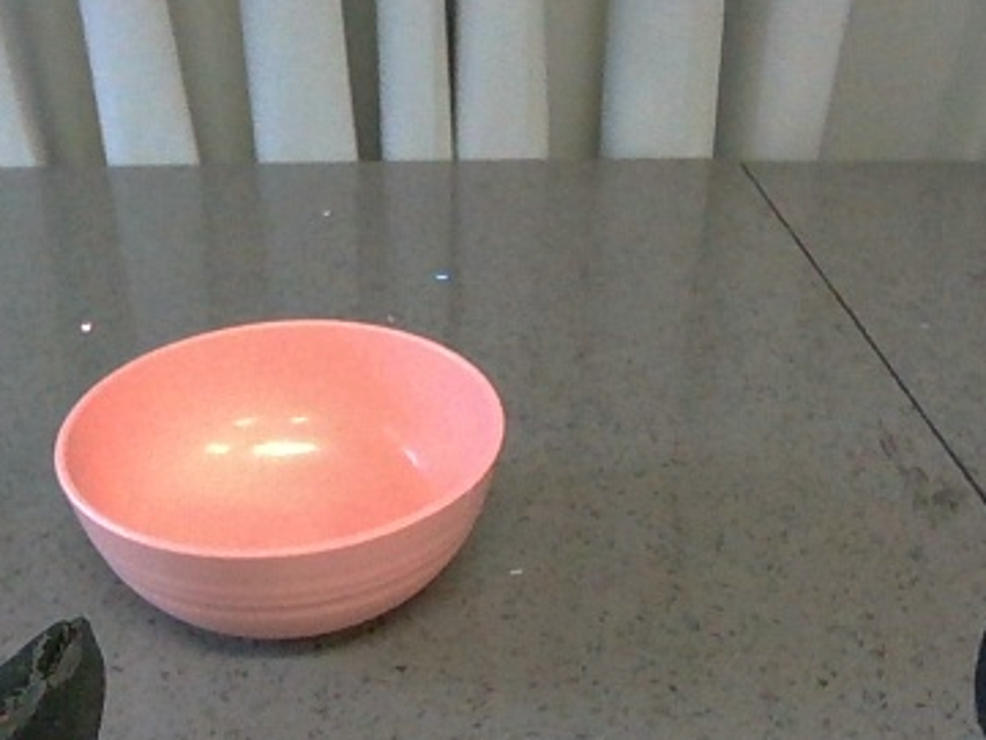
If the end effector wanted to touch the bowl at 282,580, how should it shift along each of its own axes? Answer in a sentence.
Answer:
It's 0.044 meters left, 0.113 meters down and 0.146 meters forward in the gripper's frame.
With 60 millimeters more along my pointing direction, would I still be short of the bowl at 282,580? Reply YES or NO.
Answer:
YES
